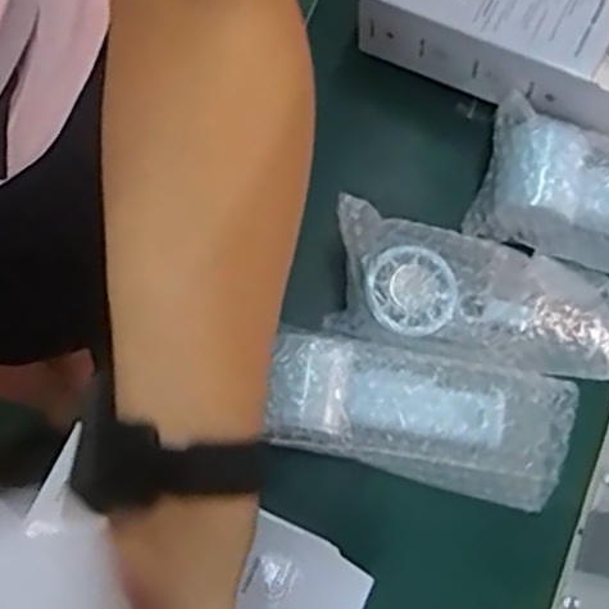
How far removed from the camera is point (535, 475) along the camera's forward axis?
49.7cm

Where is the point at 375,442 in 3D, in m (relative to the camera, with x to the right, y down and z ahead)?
(0.043, 0.084, 0.489)

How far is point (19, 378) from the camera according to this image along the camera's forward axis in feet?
3.932

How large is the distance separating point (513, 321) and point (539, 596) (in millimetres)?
181

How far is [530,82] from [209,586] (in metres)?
0.386

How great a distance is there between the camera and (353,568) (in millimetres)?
452

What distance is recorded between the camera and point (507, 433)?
0.494 metres

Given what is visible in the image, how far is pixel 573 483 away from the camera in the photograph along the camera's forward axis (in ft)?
1.760

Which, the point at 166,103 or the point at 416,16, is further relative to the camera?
the point at 416,16

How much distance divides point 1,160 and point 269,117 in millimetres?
176

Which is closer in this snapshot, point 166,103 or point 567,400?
point 166,103

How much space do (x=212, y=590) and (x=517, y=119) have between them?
36.1 centimetres

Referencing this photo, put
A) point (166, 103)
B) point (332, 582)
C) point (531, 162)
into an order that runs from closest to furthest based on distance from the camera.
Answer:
point (166, 103) < point (332, 582) < point (531, 162)

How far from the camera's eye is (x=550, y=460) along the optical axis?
1.609 feet

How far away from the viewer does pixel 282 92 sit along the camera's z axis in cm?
31.9

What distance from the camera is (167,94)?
31.2cm

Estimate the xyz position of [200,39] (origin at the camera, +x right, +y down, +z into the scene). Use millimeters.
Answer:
(-38, -98, 300)

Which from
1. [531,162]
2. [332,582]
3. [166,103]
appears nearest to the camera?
[166,103]

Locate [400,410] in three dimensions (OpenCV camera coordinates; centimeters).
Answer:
(5.8, 6.4, 48.7)

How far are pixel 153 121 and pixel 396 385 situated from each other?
23.8 cm

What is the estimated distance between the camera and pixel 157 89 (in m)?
0.314

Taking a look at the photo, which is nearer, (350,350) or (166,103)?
(166,103)

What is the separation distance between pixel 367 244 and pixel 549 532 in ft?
0.744
